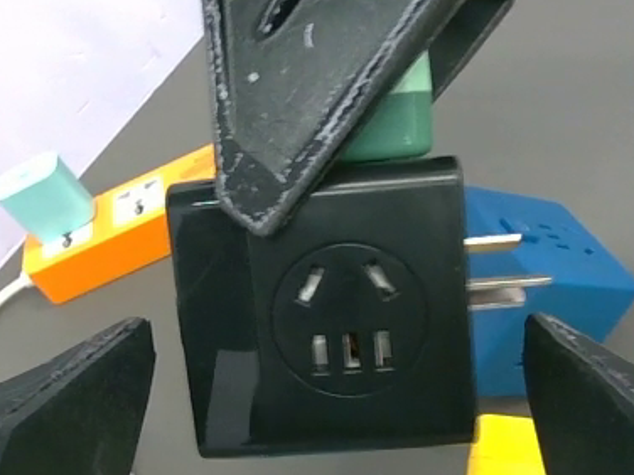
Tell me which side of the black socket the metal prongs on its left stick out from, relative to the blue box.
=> The prongs stick out from the right side of the black socket, not the left, in front of the blue box.
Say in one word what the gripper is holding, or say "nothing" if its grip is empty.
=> Nothing
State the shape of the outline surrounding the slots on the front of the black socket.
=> A circle
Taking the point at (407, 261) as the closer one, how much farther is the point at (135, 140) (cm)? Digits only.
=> 40.2
